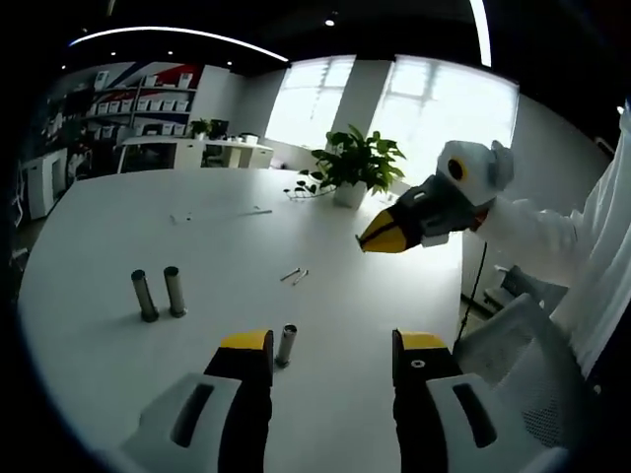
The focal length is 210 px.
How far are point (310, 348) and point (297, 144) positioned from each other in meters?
3.73

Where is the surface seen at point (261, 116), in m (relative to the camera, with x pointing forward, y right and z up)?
(3.832, -1.471, 2.717)

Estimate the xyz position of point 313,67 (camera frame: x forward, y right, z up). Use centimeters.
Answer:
(292.4, -29.7, 326.3)

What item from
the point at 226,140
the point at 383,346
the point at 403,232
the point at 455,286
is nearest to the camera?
the point at 403,232

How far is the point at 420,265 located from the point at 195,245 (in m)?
0.58

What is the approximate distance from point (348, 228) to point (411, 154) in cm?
212.6

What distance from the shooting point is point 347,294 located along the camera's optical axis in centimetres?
36.0

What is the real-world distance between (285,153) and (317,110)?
3.286 feet

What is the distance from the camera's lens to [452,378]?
0.184 ft

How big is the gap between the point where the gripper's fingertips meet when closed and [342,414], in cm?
13.4

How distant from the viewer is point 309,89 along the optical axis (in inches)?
120.81

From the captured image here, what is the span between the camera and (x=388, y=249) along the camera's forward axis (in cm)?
21.6

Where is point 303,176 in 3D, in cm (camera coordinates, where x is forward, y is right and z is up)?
(129.3, -16.4, 40.9)

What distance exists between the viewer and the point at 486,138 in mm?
1649

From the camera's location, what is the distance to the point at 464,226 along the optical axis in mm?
196

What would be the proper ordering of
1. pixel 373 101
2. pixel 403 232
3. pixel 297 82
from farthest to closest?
pixel 297 82
pixel 373 101
pixel 403 232

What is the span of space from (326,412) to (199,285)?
0.24 m

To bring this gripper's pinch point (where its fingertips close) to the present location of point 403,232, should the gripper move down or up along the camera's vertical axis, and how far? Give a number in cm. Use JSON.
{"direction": "up", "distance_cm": 6.7}

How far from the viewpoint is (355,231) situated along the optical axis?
2.180 ft

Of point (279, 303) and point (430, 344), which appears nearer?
point (430, 344)

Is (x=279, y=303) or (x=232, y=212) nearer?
(x=279, y=303)

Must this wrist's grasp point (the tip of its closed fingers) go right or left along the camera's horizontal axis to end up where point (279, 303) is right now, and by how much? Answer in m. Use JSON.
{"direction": "left", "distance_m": 0.076}

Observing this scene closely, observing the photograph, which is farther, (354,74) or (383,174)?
(354,74)

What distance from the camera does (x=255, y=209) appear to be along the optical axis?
1.908 ft

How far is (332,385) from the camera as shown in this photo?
0.20m

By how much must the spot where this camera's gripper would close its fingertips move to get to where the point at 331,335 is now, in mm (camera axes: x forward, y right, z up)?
(150, 1, -72)

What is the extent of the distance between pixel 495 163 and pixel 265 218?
523mm
